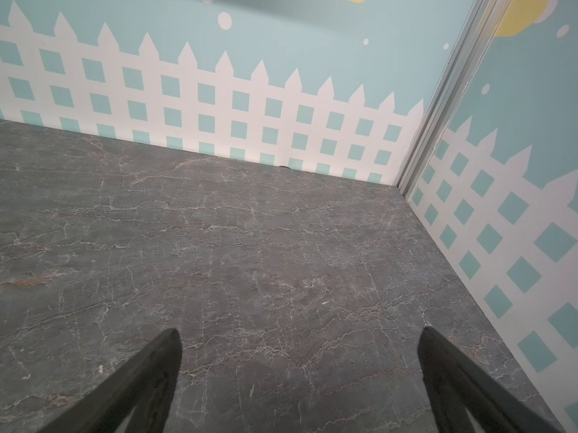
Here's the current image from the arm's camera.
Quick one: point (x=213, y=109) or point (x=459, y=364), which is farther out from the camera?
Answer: point (x=213, y=109)
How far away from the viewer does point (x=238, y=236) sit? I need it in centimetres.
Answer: 31.3
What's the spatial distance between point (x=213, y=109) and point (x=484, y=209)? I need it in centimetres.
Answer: 47.6
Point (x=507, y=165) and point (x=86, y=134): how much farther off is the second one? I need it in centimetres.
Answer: 12.9
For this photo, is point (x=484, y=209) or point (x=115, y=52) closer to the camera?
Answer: point (x=484, y=209)
